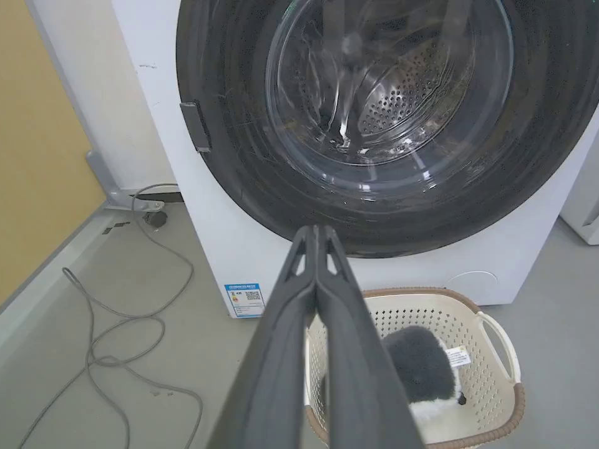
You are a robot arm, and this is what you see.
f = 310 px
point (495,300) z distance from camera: 61.2cm
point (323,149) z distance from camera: 46.1cm
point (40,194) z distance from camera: 83.4cm
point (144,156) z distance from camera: 104.1cm
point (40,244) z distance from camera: 83.8cm
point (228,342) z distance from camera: 67.3cm
